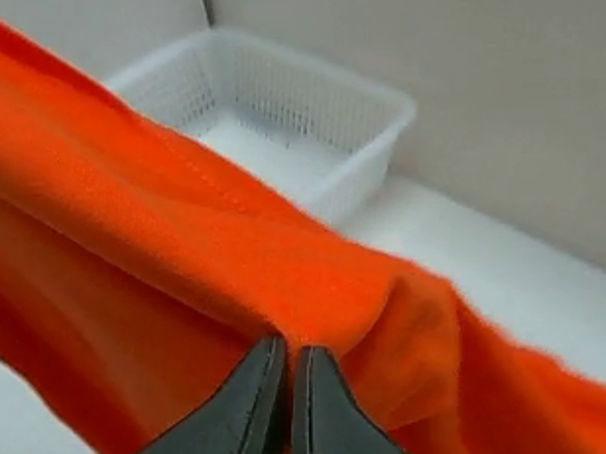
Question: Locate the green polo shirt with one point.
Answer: I don't see the green polo shirt anywhere in the frame.

